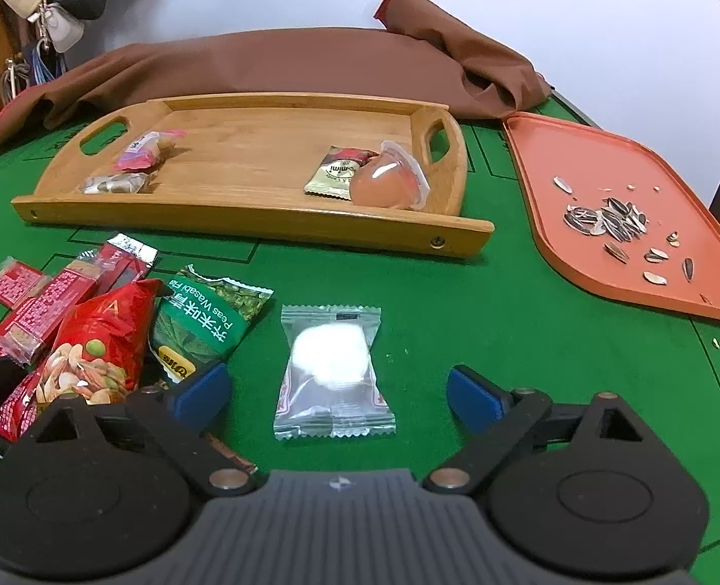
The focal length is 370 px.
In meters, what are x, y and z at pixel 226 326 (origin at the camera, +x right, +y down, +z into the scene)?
(-0.061, 0.016, 0.166)

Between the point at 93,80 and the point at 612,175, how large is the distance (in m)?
0.697

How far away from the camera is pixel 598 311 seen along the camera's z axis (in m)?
0.201

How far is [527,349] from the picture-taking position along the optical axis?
0.180m

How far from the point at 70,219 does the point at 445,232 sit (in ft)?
0.892

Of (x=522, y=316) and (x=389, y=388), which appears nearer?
(x=389, y=388)

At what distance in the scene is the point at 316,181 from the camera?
25.6 cm

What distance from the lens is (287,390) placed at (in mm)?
135

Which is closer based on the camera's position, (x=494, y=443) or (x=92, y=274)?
(x=494, y=443)

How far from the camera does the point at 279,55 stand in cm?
42.7

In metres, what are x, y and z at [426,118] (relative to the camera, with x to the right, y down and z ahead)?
(0.068, -0.172, 0.346)

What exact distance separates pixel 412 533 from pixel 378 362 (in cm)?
12.5

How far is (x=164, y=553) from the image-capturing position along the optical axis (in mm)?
38

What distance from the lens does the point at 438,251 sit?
21.9 centimetres

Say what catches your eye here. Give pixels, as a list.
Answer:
- clear white-candy wrapper (333, 372)

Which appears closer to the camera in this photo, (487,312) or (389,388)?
(389,388)

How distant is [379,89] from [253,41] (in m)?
0.201

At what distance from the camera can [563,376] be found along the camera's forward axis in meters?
0.168
